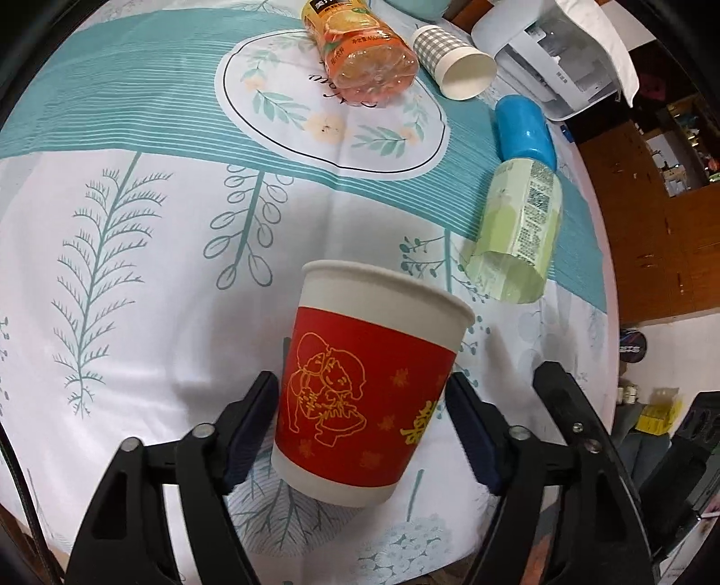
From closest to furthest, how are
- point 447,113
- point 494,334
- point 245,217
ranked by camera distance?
point 245,217 → point 494,334 → point 447,113

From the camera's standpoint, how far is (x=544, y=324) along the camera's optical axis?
224mm

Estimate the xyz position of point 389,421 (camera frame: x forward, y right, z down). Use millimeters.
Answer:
(79, 10, 35)

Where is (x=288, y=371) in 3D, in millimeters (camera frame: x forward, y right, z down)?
(92, -24, 23)

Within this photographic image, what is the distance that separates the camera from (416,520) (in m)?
0.141

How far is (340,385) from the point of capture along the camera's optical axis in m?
0.079

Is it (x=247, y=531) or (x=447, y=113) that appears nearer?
(x=247, y=531)

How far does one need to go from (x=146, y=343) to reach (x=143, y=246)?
0.047 m

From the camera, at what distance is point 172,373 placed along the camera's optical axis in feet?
0.337

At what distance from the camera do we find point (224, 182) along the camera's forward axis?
125 mm

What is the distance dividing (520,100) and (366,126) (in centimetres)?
20.7

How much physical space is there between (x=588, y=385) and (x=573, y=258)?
0.572 ft

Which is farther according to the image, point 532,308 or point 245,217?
point 532,308

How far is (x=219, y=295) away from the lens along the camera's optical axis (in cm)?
11.7

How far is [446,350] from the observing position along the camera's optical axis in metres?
0.086

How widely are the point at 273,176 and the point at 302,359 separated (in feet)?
0.346

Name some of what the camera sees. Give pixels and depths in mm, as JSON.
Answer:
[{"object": "red paper cup", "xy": [365, 392], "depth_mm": 78}]

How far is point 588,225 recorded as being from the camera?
1.142 feet
